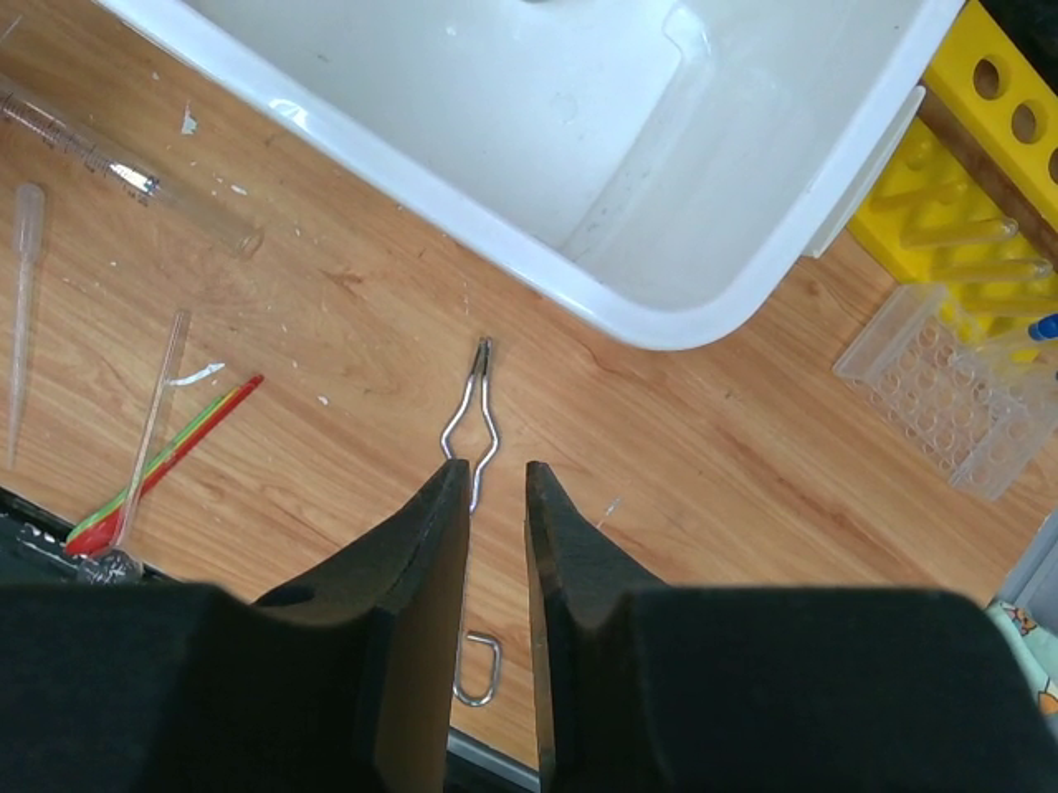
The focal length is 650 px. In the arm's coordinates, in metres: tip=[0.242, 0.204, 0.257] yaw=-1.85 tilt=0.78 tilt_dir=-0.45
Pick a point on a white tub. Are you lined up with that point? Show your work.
White tub: pixel (645, 156)
Spot straight below the gripper: (444, 383)
Gap right in the image ≈ 0.121 m
Gap up in the image ≈ 0.138 m
Image right, in the arm's axes = (cos(yaw), sin(yaw)) = (cos(-1.85), sin(-1.85)) = (-0.276, -0.961)
Image up, in the arm's axes = (-sin(yaw), cos(yaw)) = (0.961, -0.276)
Move = gap right × image right + gap up × image up = 0.121 × (-0.276, -0.961) + 0.138 × (0.961, -0.276) = (0.099, -0.154) m
New position = tip + move = (0.242, 0.204) + (0.099, -0.154) = (0.341, 0.050) m
Length of the move = √(0.099² + (-0.154)²) = 0.183 m
Lined up (within 0.02 m)? 0.183 ≥ 0.02, so no
